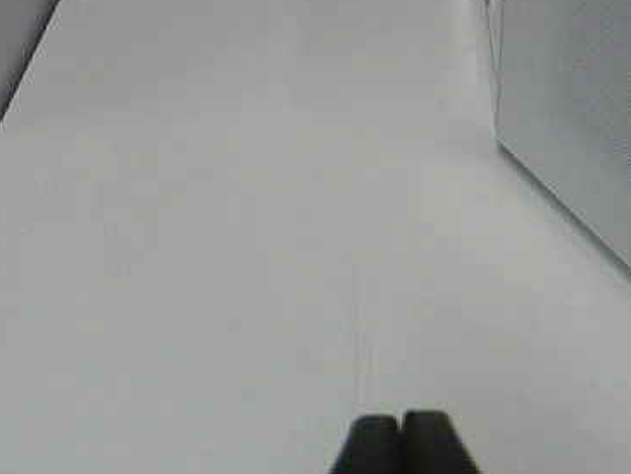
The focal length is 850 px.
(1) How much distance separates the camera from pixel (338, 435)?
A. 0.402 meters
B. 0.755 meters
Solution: A
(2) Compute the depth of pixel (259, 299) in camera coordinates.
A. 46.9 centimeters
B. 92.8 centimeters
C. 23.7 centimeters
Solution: A
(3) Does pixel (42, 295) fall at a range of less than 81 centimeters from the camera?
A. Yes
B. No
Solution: A
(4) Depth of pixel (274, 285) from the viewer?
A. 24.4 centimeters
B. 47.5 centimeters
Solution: B
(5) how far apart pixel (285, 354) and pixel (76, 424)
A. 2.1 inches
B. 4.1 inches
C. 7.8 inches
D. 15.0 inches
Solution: B
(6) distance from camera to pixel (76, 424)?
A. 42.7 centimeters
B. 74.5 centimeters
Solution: A
